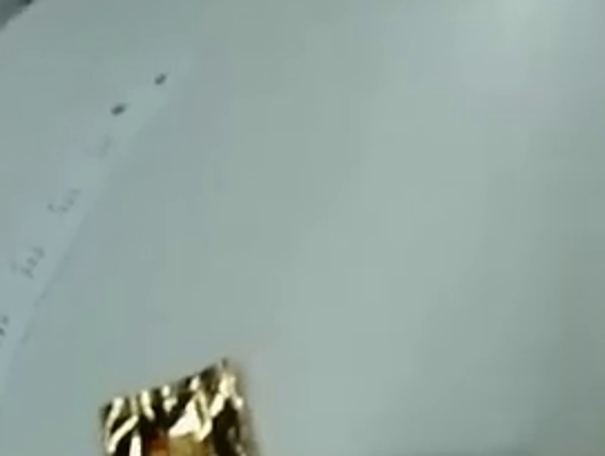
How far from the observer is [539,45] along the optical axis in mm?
249

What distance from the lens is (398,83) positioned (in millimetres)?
247

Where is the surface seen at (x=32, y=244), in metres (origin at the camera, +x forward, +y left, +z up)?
(0.253, 0.163, 0.000)

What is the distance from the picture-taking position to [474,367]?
5.82 inches

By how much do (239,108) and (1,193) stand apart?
19.5cm

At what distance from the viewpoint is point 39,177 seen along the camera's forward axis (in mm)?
294

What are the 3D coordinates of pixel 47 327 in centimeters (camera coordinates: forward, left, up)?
(21.2, 13.0, -4.1)

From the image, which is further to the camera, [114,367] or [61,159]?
[61,159]

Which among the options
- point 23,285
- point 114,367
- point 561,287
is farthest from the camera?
point 23,285

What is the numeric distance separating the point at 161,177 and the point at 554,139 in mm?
197

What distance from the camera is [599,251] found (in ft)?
0.53

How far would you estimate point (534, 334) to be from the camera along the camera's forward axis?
0.489ft

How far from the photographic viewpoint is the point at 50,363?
0.652 ft

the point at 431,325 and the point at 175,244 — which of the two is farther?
the point at 175,244

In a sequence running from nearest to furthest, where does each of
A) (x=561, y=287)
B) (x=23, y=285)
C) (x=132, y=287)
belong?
(x=561, y=287) → (x=132, y=287) → (x=23, y=285)

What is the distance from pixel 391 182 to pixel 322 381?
0.09m

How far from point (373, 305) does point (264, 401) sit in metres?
0.05

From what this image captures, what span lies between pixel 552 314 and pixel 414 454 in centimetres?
7.1

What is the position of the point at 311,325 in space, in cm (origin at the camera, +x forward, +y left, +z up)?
(17.3, -0.3, -3.6)

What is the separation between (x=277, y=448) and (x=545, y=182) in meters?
0.15

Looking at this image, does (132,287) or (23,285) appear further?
(23,285)

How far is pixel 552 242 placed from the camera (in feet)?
0.55

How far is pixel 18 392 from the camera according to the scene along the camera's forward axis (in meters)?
0.20
